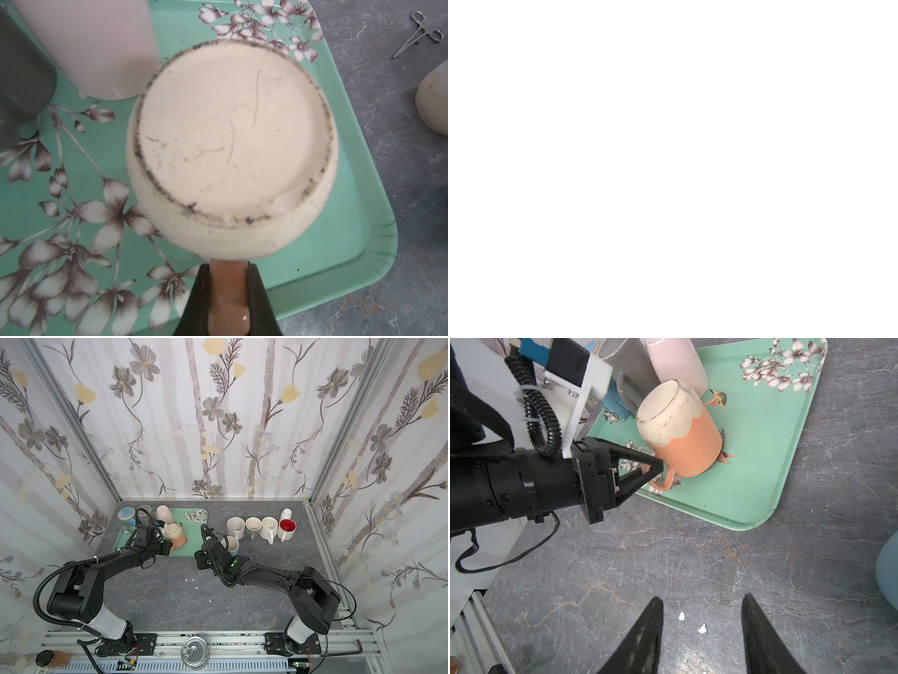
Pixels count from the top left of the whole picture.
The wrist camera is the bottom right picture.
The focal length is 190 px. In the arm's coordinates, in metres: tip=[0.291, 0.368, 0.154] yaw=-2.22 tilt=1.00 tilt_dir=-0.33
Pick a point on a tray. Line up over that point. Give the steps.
Tray: pixel (761, 460)
Going straight down, the gripper lands at: (754, 602)
Error right in the picture ≈ 0.032 m
Error up in the picture ≈ 0.163 m
Picture right, in the arm's axes = (cos(yaw), sin(yaw)) = (cos(-2.22), sin(-2.22)) = (-0.605, -0.797)
Picture up, in the arm's axes = (-sin(yaw), cos(yaw)) = (0.797, -0.605)
Move = error right × picture right + error up × picture up = 0.032 × (-0.605, -0.797) + 0.163 × (0.797, -0.605) = (0.111, -0.124) m
New position = tip + move = (0.291, 0.368) + (0.111, -0.124) = (0.402, 0.244) m
Distance to move = √(0.111² + (-0.124)²) = 0.166 m
Lined up to begin with (within 0.02 m)? 0.166 ≥ 0.02, so no
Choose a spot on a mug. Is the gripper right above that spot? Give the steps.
Mug: pixel (681, 433)
Going straight down, the gripper lands at: (754, 602)
Error right in the picture ≈ -0.046 m
Error up in the picture ≈ 0.168 m
Picture right, in the arm's axes = (cos(yaw), sin(yaw)) = (cos(-2.22), sin(-2.22)) = (-0.605, -0.797)
Picture up, in the arm's axes = (-sin(yaw), cos(yaw)) = (0.797, -0.605)
Move = error right × picture right + error up × picture up = -0.046 × (-0.605, -0.797) + 0.168 × (0.797, -0.605) = (0.162, -0.065) m
New position = tip + move = (0.291, 0.368) + (0.162, -0.065) = (0.453, 0.303) m
Distance to move = √(0.162² + (-0.065)²) = 0.175 m
Lined up (within 0.02 m)? 0.175 ≥ 0.02, so no
